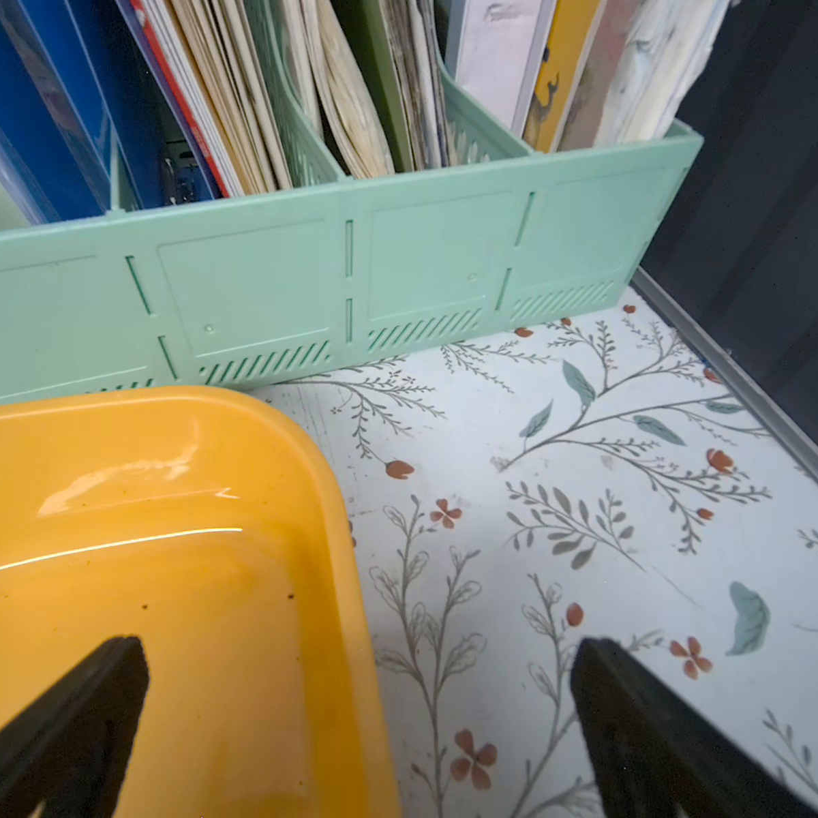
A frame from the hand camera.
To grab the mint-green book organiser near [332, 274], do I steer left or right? My answer: left.
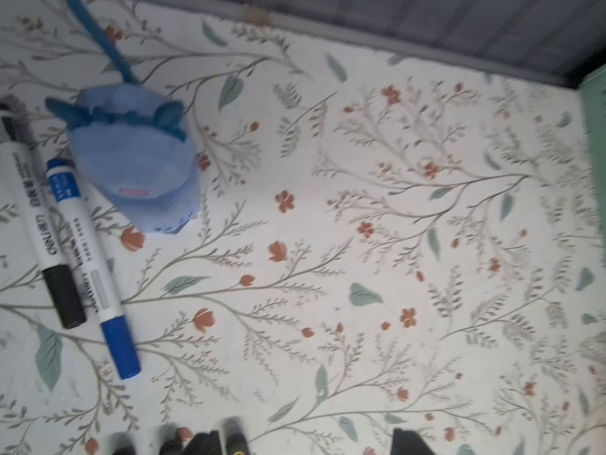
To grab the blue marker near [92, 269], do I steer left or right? My answer: left.
